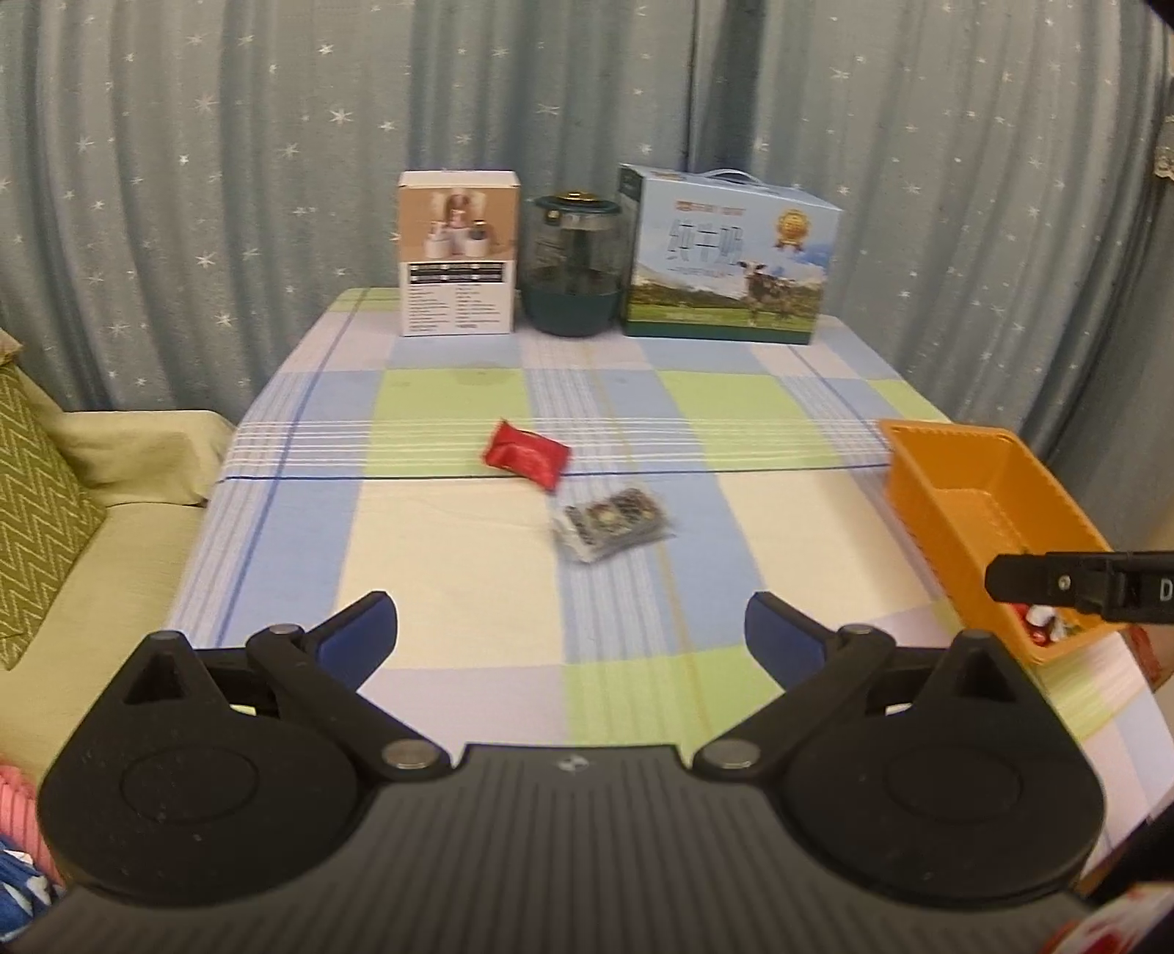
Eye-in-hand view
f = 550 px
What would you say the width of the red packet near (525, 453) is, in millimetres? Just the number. 37
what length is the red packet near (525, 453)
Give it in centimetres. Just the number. 6.5
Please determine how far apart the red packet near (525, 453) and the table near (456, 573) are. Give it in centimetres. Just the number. 11.5
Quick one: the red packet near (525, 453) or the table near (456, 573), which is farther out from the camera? red packet
